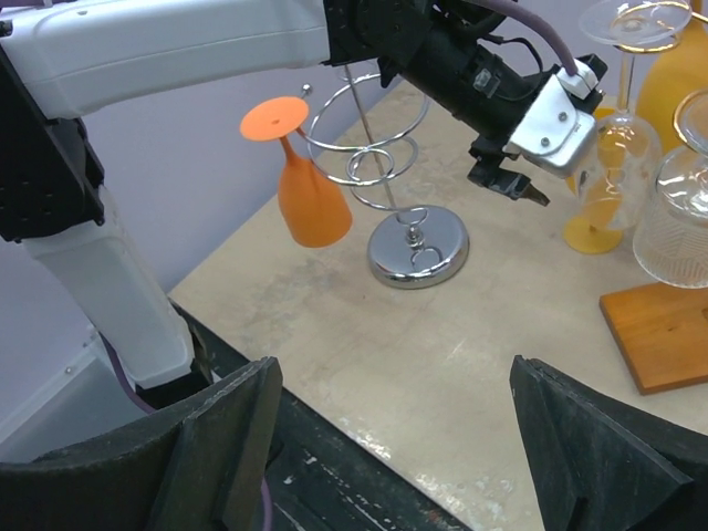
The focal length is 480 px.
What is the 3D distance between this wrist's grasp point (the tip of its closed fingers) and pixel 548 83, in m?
0.256

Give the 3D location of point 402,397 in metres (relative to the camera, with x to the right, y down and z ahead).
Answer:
(0.057, 0.154, 0.555)

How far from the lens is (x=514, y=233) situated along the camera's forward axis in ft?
2.150

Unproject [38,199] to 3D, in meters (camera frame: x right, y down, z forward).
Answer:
(-0.199, -0.042, 0.325)

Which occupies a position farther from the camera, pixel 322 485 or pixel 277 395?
pixel 322 485

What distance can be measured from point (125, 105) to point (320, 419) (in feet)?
1.637

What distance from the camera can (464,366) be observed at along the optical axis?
0.553 m

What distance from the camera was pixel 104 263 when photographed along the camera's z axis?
389mm

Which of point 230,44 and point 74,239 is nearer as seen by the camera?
point 230,44

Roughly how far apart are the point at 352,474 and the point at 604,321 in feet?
1.096

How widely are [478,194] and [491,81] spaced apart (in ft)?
1.308

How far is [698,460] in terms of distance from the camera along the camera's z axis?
5.6 centimetres

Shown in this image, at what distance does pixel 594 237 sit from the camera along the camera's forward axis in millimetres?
605

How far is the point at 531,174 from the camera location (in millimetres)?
720

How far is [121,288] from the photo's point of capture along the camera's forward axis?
0.409 metres

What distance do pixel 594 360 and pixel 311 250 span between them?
0.437m

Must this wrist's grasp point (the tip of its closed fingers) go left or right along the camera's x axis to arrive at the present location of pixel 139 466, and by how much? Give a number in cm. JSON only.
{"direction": "left", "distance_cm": 4.4}

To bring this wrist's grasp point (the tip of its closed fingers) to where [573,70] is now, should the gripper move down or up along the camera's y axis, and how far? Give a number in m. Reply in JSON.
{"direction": "up", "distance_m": 0.158}

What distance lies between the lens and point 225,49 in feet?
1.018

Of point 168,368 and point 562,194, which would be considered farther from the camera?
point 562,194

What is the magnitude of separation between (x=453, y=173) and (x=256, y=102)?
35.1cm

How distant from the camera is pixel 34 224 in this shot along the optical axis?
1.096 feet

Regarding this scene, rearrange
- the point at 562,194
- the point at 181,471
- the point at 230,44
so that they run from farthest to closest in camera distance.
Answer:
the point at 562,194 → the point at 230,44 → the point at 181,471

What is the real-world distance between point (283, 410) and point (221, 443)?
0.522 metres

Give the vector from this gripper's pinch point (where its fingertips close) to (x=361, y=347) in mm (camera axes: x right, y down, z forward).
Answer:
(-3, 77, 470)

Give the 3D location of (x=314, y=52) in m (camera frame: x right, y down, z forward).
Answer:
(-0.025, -0.141, 0.323)

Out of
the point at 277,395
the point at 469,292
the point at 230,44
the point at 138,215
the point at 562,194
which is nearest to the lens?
the point at 277,395
